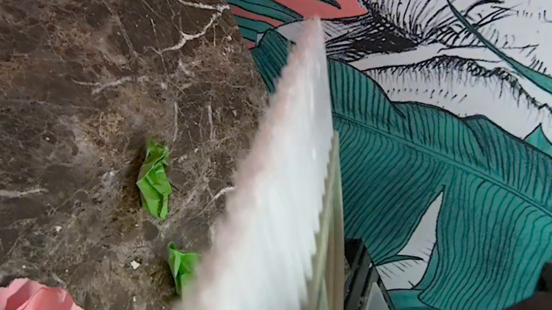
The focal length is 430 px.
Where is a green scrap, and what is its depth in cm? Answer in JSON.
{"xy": [154, 182], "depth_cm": 37.0}
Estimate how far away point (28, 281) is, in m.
0.271
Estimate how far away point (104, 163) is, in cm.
35.0
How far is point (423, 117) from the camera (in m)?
0.631
